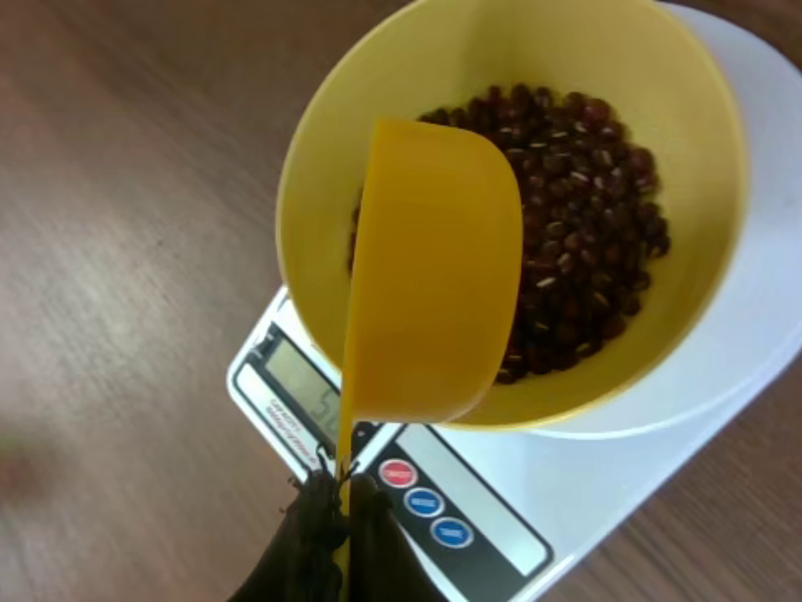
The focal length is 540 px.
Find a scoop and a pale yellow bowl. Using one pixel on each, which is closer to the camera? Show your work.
Scoop: at (438, 248), depth ≈ 9.0 cm
Pale yellow bowl: at (609, 49), depth ≈ 15.4 cm
Compare the depths: 9.0 < 15.4
Closer: scoop
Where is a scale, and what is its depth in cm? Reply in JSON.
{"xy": [512, 499], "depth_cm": 18.9}
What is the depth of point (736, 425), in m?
0.181
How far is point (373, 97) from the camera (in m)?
0.167
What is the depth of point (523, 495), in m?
0.188
